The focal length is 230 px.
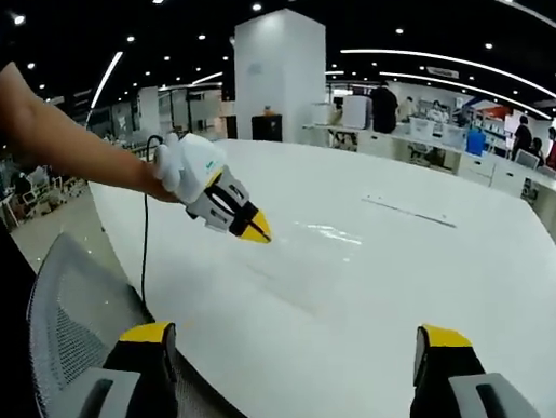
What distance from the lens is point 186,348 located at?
0.775ft

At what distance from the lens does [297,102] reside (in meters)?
2.889

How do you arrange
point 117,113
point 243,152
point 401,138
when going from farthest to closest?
point 117,113 → point 401,138 → point 243,152

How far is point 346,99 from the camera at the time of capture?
2629mm

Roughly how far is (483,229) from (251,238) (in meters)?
0.609

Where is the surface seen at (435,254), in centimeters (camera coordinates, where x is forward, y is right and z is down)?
(37.8, 31.6, 8.9)

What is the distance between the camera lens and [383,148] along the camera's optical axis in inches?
98.11

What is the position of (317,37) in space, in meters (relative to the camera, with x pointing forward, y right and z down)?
(2.842, 0.567, -2.728)

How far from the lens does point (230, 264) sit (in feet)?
1.294

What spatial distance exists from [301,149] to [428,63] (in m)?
5.765

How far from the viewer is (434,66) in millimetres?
4135

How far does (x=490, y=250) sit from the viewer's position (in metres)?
0.361

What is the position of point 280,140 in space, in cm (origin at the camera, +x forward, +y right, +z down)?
(285.2, 2.0, -87.1)

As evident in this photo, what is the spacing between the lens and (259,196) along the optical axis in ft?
2.206

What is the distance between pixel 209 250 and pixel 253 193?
11.56 inches

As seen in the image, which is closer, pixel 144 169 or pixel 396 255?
pixel 144 169

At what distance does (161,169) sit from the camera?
0.711 feet

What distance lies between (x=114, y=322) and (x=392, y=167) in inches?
43.38

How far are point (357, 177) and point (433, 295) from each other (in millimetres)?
586

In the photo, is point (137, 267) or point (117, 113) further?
point (117, 113)

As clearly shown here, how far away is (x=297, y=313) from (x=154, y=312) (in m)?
0.215

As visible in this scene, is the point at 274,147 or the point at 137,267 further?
the point at 274,147

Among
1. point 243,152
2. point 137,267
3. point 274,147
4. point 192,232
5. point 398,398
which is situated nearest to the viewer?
point 398,398
